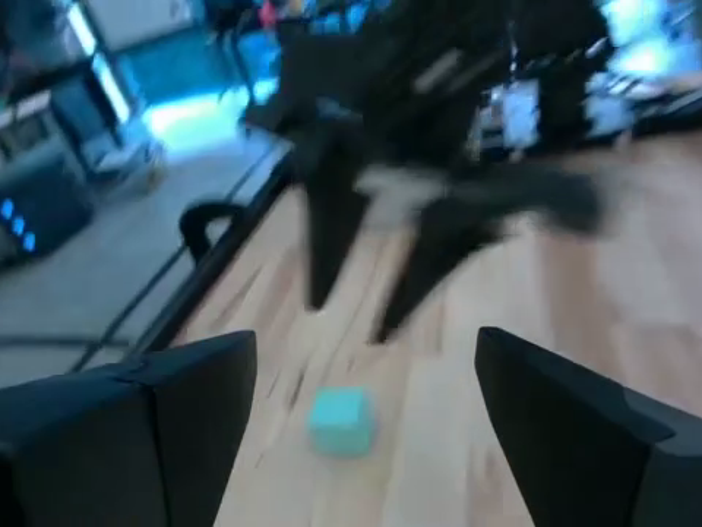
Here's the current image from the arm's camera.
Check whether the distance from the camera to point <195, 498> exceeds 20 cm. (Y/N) N
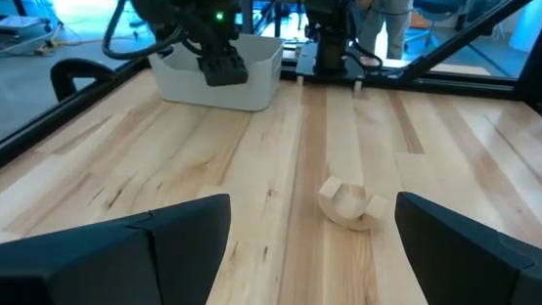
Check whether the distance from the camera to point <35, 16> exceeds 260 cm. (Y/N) Y
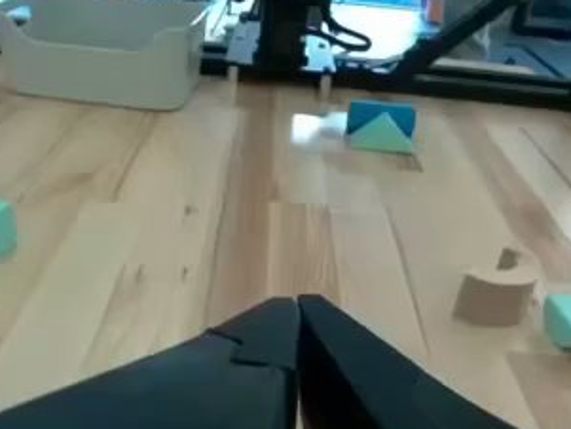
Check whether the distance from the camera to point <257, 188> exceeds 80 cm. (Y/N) N
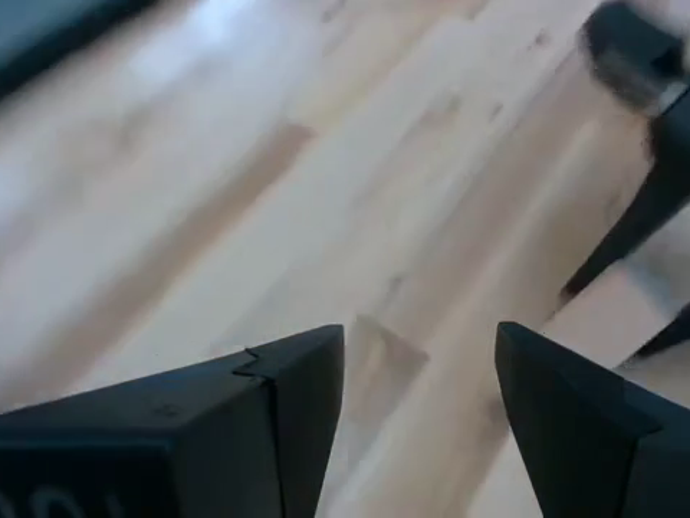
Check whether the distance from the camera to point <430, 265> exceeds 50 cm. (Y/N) N
